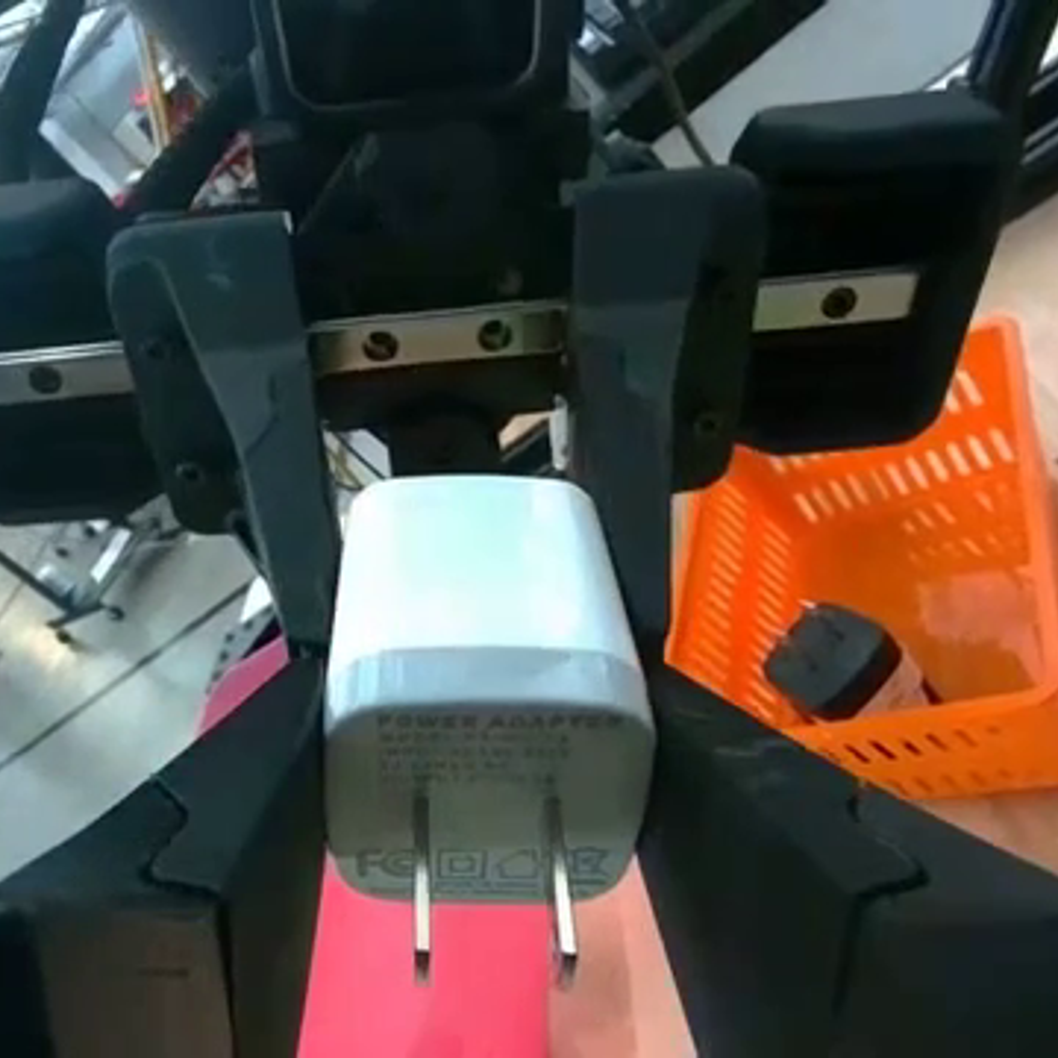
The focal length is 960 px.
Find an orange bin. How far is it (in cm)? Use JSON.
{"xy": [900, 530], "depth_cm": 34.4}
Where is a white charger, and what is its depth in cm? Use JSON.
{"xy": [489, 733], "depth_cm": 8.8}
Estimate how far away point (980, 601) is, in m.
0.304
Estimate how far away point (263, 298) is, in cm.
14.3
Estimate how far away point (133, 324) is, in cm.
15.1
